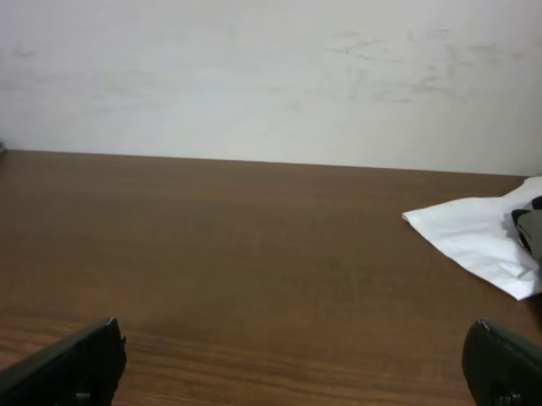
How much distance separates the camera from point (186, 299)?
1) 65 centimetres
2) 36 centimetres
3) 20 centimetres
2)
Distance between point (71, 88) and point (186, 299) please
1) 24 centimetres
2) 34 centimetres
3) 70 centimetres
4) 49 centimetres
4)
Answer this for the image: point (457, 20) closer to the camera than point (71, 88)?
1) Yes
2) No
1)
Tell me how far it is between point (96, 275) and point (399, 342).
1) 7 centimetres
2) 15 centimetres
3) 31 centimetres
4) 64 centimetres
3)
Give me the difference in range between point (299, 192) and point (399, 342), the first being farther.
1) 25 centimetres
2) 40 centimetres
1)
Camera distance of point (399, 228)?
1) 133 centimetres
2) 65 centimetres
3) 93 centimetres
4) 45 centimetres
4)
What's the range from the camera to point (96, 275)?
1) 58 centimetres
2) 39 centimetres
2)
